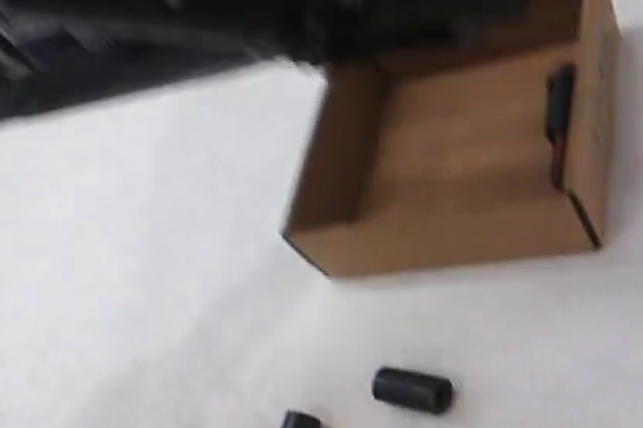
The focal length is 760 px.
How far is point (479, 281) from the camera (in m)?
0.367
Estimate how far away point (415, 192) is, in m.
0.421
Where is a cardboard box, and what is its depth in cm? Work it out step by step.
Position in the image: (427, 164)
Opposite edges: (313, 136), (612, 103)
Apparent size = √((612 - 313)² + (136 - 103)²) = 301 px
Physical size ≈ 15.5 cm
Depth = focal length × physical size / apparent size = 760 × 15.5 / 301 = 39.1 cm
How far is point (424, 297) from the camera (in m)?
0.379
